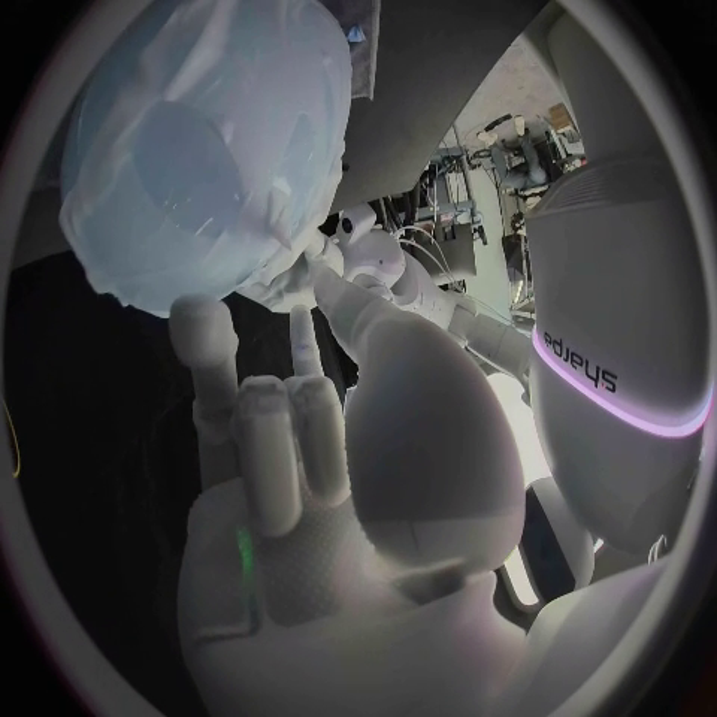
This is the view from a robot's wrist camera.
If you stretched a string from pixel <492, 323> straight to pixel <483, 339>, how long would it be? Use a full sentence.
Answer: The vector from pixel <492, 323> to pixel <483, 339> has a length of 0.039 metres.
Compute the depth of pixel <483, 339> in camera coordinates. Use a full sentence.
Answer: Pixel <483, 339> sits 0.410 metres from the camera.
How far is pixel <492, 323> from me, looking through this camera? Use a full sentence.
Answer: The distance between the lens and pixel <492, 323> is 0.401 metres.
